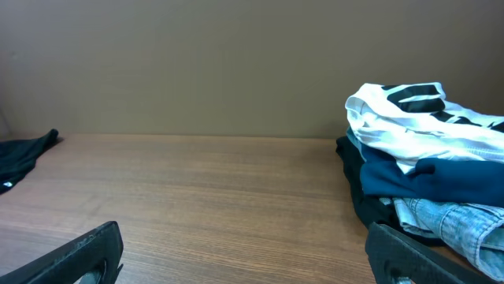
Input: Which side of the white garment seen at <415, 136> do I nudge, left or right, so it ends up closer to the middle of the image?
[a] left [b] right
Output: b
Input: If x were measured leftward from the right edge, which of the fabric seen at <466, 224> and the image centre would have the higher x, the centre or the object?
[a] the object [b] the centre
Output: b
